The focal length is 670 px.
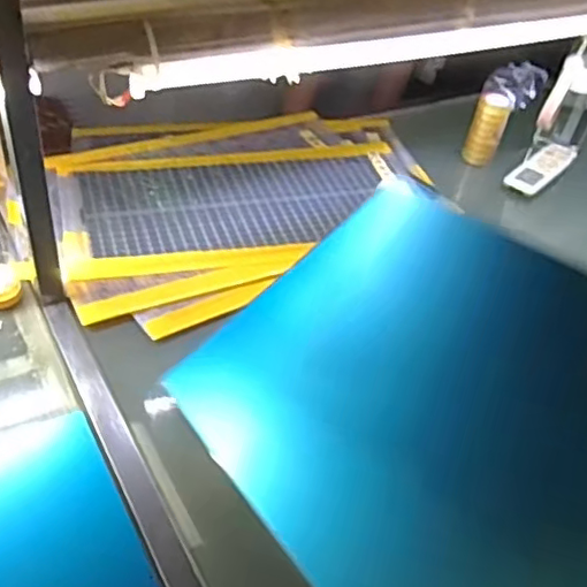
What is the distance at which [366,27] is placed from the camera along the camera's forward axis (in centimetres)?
80.3

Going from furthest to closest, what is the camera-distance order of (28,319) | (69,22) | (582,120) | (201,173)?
(582,120) → (201,173) → (28,319) → (69,22)

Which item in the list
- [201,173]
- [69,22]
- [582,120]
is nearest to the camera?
[69,22]

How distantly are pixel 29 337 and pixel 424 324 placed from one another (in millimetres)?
494

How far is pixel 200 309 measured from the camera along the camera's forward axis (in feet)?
2.644

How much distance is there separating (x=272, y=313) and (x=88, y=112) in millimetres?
1262

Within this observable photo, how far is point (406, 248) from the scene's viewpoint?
841mm

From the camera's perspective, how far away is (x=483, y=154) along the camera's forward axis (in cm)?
115.9

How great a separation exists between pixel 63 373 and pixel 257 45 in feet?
1.334

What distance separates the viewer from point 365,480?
34.81 inches

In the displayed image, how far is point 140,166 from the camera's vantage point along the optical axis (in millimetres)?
1030

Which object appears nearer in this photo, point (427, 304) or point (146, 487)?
point (146, 487)

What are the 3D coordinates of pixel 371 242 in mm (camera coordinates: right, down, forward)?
(89, -58, 800)

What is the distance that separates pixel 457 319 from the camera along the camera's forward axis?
0.883 m

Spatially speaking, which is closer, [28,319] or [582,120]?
[28,319]

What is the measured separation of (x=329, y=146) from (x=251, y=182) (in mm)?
174

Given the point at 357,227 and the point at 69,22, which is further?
the point at 357,227

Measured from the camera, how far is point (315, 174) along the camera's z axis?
1.074 meters

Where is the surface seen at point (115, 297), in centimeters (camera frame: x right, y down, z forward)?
(-22.0, 0.6, 80.6)

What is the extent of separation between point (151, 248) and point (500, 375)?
0.485 m

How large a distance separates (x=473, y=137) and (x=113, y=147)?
0.589m

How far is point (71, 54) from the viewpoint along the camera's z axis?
62.8 centimetres

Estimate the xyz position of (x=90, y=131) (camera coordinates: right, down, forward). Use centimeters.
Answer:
(-34.7, -27.3, 113.0)
